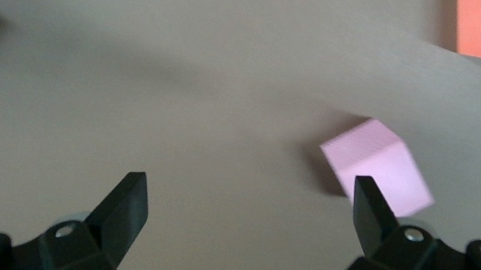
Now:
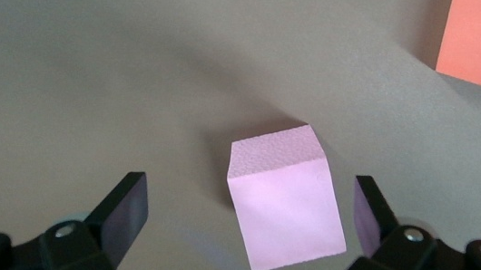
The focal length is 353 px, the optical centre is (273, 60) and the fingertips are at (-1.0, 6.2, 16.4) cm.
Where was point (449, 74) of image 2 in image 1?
[470, 55]
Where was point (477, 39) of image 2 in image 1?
out of view
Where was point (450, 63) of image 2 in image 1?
[468, 47]
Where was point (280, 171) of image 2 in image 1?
[371, 157]
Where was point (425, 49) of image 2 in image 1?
[446, 39]
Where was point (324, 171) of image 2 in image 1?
[403, 151]
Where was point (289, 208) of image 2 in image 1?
[389, 182]
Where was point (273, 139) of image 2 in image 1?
[353, 136]
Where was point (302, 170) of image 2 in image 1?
[387, 153]
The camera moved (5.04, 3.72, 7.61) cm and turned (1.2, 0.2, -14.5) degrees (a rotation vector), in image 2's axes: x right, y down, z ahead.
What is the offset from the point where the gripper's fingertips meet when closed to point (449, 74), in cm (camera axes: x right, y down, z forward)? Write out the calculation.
Match in image 1: (470, 55)
Lens distortion: small
Without the rotation = (470, 55) rotated by (-1.2, -0.2, 14.5) degrees = (463, 112)
Parallax in y = 112 - 74 = 38 px
Pixels from centre = 112 - 60 = 52 px
Depth = (focal length * move down - pixels from centre * move ahead) / parallax = (353 * 3.72 - 52 * 7.61) / 38 = (1313.16 - 395.72) / 38 = 917.44 / 38 = 24.1 cm
Right of the camera = (x - centre x) * depth / focal length = (449 - 273) * 24.1 / 353 = 12.0 cm
Down from the camera = (y - centre y) * depth / focal length = (74 - 60) * 24.1 / 353 = 1.0 cm
Offset = (right, down, depth) - fingertips = (12.0, 1.0, 24.1) - (-1.0, 6.2, 16.4) = (13.0, -5.2, 7.7) cm
Would the fingertips close on that exact spot? no
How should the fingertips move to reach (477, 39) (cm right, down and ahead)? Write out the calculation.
Match in image 1: out of view, so can't triangulate
Depth by eye ≈ 21.9 cm
Right of the camera = (x - centre x) * depth / focal length = (477 - 273) * 21.9 / 353 = 12.7 cm
Down from the camera = (y - centre y) * depth / focal length = (39 - 60) * 21.9 / 353 = -1.3 cm
Offset = (right, down, depth) - fingertips = (12.7, -1.3, 21.9) - (-1.0, 6.2, 16.4) = (13.7, -7.5, 5.5) cm
Would the fingertips close on that exact spot? no
